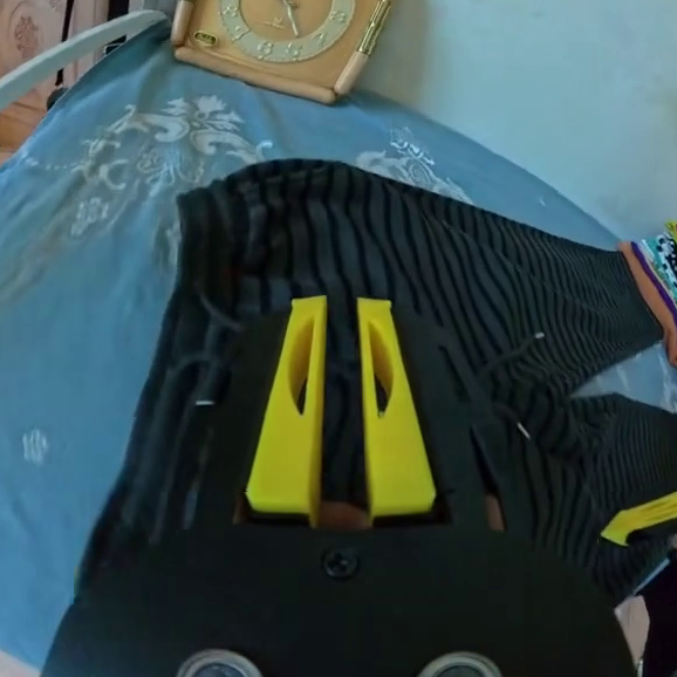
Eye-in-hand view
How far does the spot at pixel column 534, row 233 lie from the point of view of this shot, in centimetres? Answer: 61.4 centimetres
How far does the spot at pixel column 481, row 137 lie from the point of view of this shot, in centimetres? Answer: 78.3 centimetres
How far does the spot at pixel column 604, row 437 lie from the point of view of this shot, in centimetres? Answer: 40.3 centimetres
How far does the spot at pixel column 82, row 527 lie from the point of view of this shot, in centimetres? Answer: 19.4 centimetres
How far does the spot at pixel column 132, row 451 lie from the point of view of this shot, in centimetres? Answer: 21.7 centimetres
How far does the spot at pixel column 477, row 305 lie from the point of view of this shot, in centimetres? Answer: 44.7 centimetres
